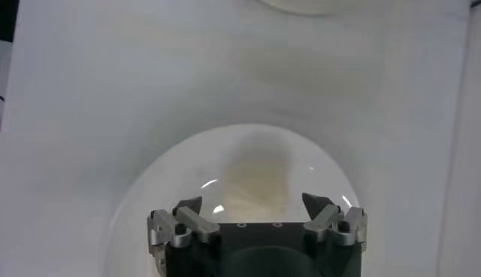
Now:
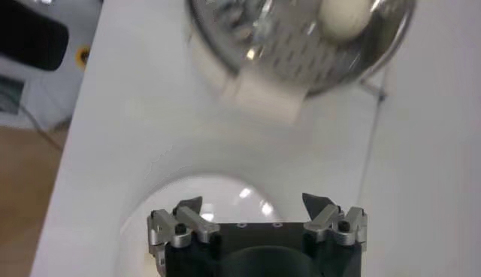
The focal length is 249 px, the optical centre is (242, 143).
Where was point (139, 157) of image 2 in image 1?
[130, 107]
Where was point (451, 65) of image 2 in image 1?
out of view
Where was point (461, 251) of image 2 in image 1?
out of view
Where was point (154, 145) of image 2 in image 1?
[152, 87]
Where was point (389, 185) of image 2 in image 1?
out of view
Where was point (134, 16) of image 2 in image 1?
out of view
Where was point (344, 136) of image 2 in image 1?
[428, 62]
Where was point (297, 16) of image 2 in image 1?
out of view
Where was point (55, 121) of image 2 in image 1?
hidden
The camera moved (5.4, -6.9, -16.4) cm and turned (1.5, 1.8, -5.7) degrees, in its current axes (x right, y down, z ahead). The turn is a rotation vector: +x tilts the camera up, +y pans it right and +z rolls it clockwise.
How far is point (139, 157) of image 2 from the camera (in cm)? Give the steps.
Same point in image 1: (130, 107)
Lens distortion: small
Without the rotation = (130, 107) rotated by (-1.5, -1.8, 5.7) degrees = (125, 102)
Disparity in y = 102 − 157 = -55 px
Pixels from centre = 102 − 143 = -41 px
Depth = (focal length × move down − pixels from centre × move ahead) / disparity = (249 × (-6.9) − (-41) × (-16.4)) / (-55) = (-1718.1 − 672.4) / (-55) = -2390.5 / (-55) = 43.5 cm
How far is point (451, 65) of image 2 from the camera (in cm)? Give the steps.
Same point in image 1: out of view, so can't triangulate
Depth ≈ 44.7 cm
